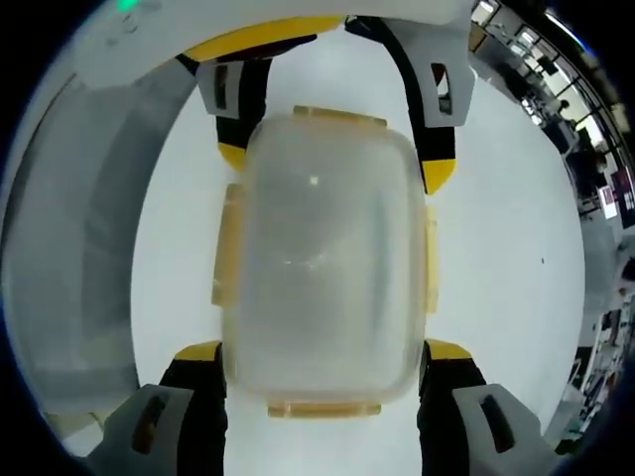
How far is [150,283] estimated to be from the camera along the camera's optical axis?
5.82 inches

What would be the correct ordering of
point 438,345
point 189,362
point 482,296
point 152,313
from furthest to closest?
point 482,296, point 152,313, point 438,345, point 189,362

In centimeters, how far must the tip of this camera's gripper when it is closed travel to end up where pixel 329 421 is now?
11.5

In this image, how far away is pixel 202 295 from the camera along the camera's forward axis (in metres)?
0.154

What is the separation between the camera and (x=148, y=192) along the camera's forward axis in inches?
6.37

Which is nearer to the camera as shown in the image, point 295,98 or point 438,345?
point 438,345

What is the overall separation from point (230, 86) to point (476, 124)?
37.7cm

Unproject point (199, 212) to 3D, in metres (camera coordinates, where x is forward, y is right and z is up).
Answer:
(0.166, -0.109, 0.028)

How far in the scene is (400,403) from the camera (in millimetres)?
155

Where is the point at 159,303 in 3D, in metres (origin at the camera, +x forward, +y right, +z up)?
(0.146, -0.149, -0.056)

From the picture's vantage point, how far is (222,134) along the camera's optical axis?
0.106 meters

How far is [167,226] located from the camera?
6.28 inches

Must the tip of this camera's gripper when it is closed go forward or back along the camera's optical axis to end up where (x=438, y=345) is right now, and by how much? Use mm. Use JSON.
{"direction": "back", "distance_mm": 41}

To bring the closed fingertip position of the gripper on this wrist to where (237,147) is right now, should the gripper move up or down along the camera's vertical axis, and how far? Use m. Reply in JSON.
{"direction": "up", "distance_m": 0.116}

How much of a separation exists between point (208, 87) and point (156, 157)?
18.2cm

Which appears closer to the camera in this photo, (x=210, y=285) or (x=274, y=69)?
(x=210, y=285)

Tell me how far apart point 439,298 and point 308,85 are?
285 millimetres

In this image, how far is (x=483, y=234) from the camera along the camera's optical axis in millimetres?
199

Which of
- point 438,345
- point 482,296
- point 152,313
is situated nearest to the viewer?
point 438,345

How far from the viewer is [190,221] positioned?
16.3 cm

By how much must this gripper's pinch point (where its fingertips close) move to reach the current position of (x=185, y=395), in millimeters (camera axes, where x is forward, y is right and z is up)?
(-80, -59, 2)

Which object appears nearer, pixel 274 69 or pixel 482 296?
pixel 482 296

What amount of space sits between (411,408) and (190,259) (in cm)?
26.3

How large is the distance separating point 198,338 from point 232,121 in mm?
169

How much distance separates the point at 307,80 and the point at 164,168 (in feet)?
0.660

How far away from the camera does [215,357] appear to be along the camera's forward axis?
0.075m

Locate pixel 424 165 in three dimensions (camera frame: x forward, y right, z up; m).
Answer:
(0.097, 0.055, 0.042)
